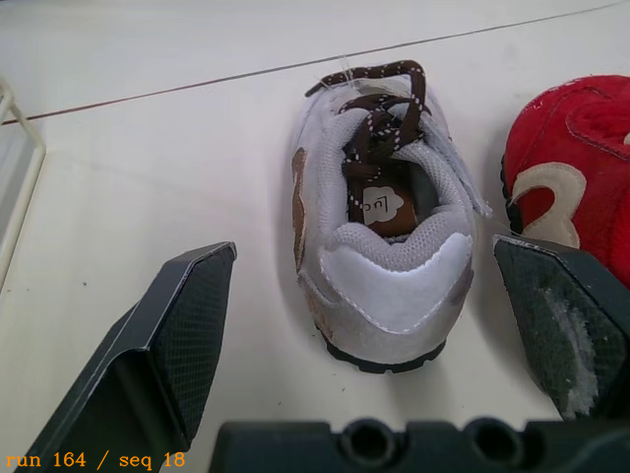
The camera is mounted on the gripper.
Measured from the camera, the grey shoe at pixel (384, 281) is ten centimetres away.
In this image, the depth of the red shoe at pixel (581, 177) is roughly thirteen centimetres.
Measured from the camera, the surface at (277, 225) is seventeen centimetres away.
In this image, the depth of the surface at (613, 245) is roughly eleven centimetres.
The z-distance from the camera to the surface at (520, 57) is twenty-four centimetres.
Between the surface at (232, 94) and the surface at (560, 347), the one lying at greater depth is the surface at (232, 94).
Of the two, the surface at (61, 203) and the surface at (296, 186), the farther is the surface at (61, 203).
